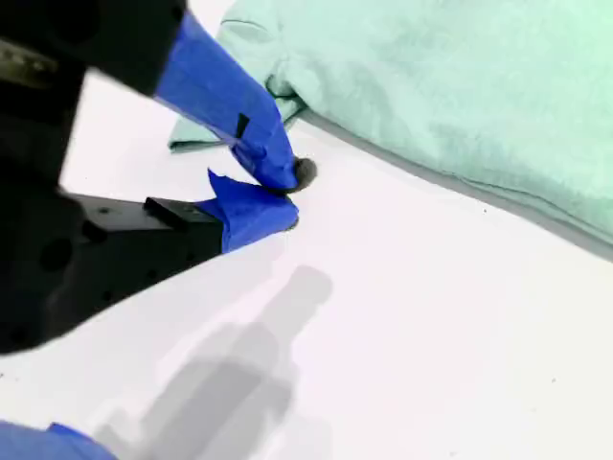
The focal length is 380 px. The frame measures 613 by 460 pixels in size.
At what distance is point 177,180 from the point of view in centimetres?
19.1
